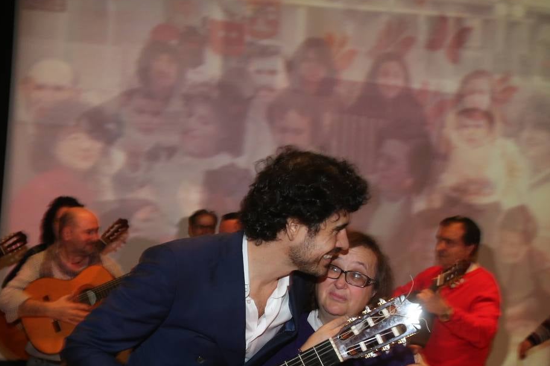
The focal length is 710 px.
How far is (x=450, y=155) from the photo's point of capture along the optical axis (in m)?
6.42

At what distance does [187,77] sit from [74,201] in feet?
5.62

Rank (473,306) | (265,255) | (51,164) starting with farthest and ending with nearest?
(51,164) → (473,306) → (265,255)

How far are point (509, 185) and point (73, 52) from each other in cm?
400

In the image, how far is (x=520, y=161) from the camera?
6.55 meters

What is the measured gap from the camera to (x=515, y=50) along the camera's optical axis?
661 centimetres

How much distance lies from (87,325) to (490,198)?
5.05 meters

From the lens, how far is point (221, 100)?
20.0 ft

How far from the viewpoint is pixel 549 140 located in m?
6.60

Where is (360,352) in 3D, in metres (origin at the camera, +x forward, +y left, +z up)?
(1.89, -0.23, -0.45)

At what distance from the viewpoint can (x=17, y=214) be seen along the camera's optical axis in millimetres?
5729

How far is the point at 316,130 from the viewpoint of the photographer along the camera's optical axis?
6.22 m

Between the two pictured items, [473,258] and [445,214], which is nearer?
[473,258]

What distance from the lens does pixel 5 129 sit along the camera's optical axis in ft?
19.6

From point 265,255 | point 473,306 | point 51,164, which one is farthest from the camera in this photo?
point 51,164

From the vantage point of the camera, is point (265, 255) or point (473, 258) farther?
point (473, 258)

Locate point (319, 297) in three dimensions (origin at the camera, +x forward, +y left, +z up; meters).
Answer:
(2.37, -0.15, -0.38)

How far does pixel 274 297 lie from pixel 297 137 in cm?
389

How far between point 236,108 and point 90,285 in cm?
236

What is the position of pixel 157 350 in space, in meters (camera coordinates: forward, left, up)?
(2.23, 0.37, -0.53)

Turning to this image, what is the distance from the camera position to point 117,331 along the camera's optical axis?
2.04 metres

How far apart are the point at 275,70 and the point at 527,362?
11.4 feet

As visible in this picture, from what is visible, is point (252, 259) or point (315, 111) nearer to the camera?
point (252, 259)
